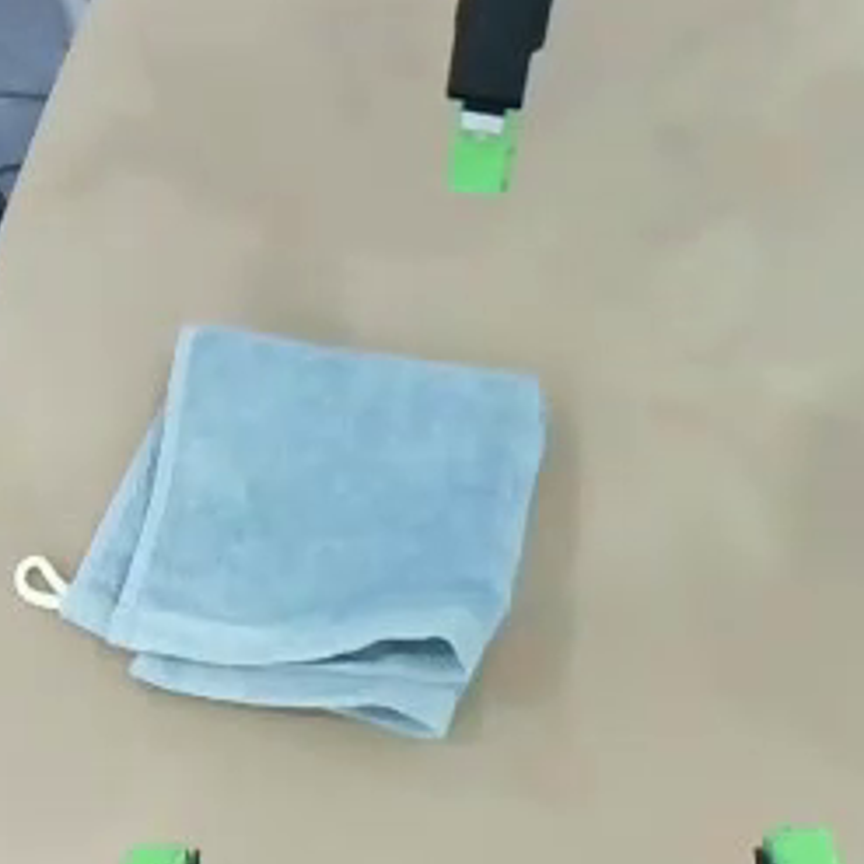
Query: Estimate the towel's real width, not how big it looks in the image.
A. 1519 millimeters
B. 195 millimeters
C. 766 millimeters
D. 386 millimeters
Result: B.
Query: please estimate depth for the towel
A. 294 millimeters
B. 579 millimeters
Result: B.
